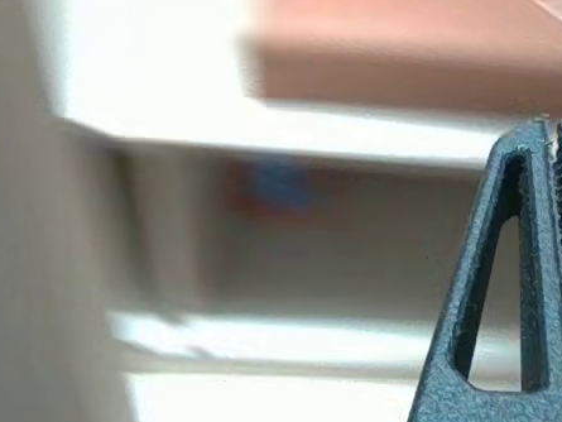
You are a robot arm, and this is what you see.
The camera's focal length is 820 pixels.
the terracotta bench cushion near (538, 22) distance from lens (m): 0.846
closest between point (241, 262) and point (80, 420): point (80, 420)
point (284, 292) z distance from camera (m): 1.177
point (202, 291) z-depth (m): 1.140
